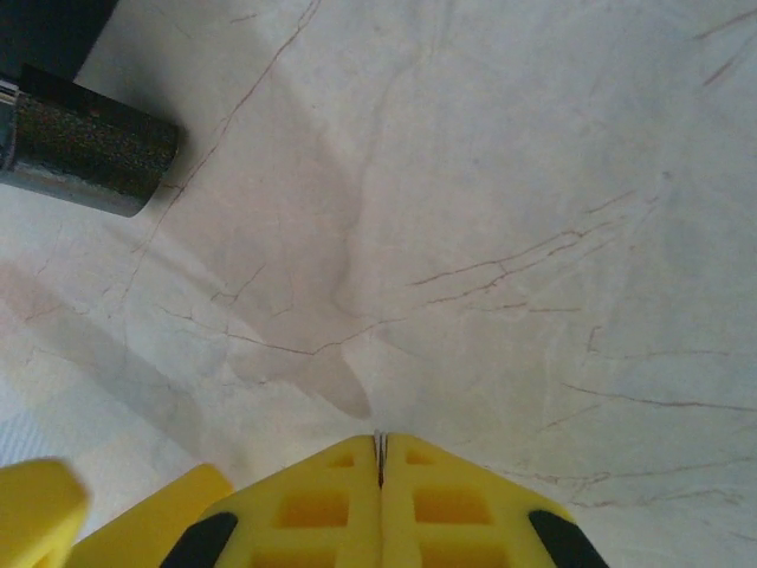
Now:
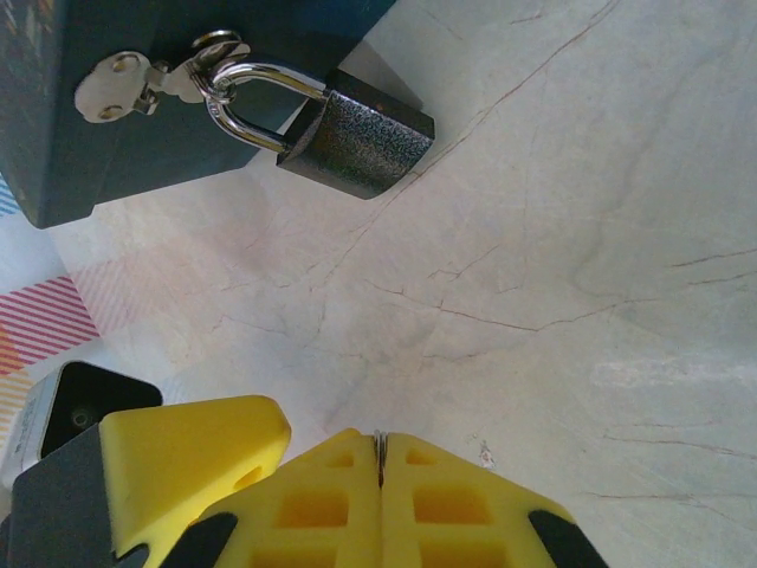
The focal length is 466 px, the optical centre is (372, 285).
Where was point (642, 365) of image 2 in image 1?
[405, 386]
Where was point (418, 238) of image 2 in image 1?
[193, 258]
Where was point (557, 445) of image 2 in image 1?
hidden
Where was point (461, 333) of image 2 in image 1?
[250, 359]
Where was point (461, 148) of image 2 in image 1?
[213, 160]
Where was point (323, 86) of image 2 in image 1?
[16, 89]
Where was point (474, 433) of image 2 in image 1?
[282, 463]
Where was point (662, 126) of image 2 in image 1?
[379, 137]
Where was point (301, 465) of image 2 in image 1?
on the gripper
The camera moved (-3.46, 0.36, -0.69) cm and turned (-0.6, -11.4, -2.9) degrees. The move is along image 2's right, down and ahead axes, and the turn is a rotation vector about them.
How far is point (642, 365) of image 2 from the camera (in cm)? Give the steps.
In image 1: (405, 386)
Lens distortion: small
Corrected for the turn = (405, 386) rotated by (0.6, 11.4, 2.9) degrees = (495, 388)
Disparity in x = 495 − 642 = -147 px
Pixels from centre = 495 − 372 = 123 px
Depth = (focal length × move right − pixels from centre × move ahead) / disparity = (466 × (-3.46) − 123 × (-0.69)) / (-147) = (-1612.36 − (-84.87)) / (-147) = -1527.49 / (-147) = 10.4 cm
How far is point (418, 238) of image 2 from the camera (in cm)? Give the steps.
In image 1: (193, 258)
Lens distortion: small
Corrected for the turn = (193, 258) rotated by (0.6, 11.4, 2.9) degrees = (295, 248)
Disparity in x = 295 − 418 = -123 px
Pixels from centre = 295 − 372 = -77 px
Depth = (focal length × move right − pixels from centre × move ahead) / disparity = (466 × (-3.46) − (-77) × (-0.69)) / (-123) = (-1612.36 − 53.13) / (-123) = -1665.49 / (-123) = 13.5 cm
